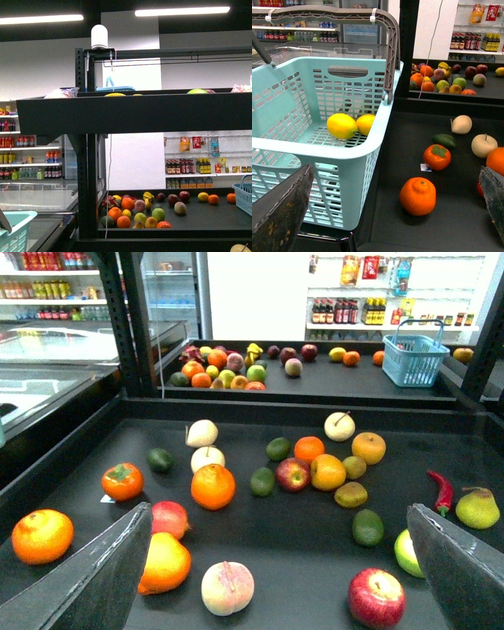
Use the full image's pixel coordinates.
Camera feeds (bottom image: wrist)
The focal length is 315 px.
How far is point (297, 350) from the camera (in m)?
1.736
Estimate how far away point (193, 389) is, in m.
1.114
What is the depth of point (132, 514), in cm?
9.1
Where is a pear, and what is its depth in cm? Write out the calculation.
Location: (477, 507)
Opposite edges: (477, 486), (477, 529)
Apparent size = 529 - 486 = 43 px
Actual size ≈ 9.2 cm
Distance = focal length × actual size / apparent size = 315 × 9.2 / 43 = 67.4 cm
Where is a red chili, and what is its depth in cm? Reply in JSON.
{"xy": [441, 489], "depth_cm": 71.4}
